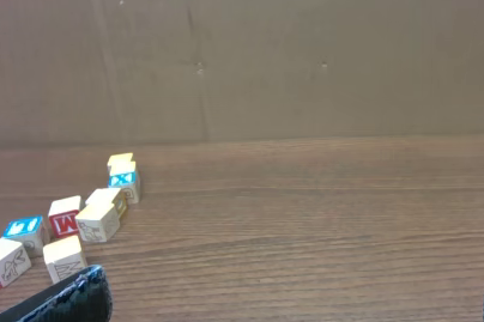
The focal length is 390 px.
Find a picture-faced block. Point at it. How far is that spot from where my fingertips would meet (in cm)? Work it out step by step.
Where the fingertips would meet: pixel (294, 288), depth ~ 9.5 cm
Picture-faced block: pixel (25, 230), depth ~ 38.9 cm
Ahead = object depth - fingertip depth = 38.9 - 9.5 = 29.4 cm
Right of the fingertips ~ -27.2 cm
Down from the fingertips ~ 5.1 cm
Distance = sqrt(ahead**2 + right**2 + down**2) = sqrt(29.4**2 + (-27.2)**2 + 5.1**2) = 40.4 cm
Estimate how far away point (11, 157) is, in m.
0.631
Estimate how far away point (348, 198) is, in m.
0.470
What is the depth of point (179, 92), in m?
0.617
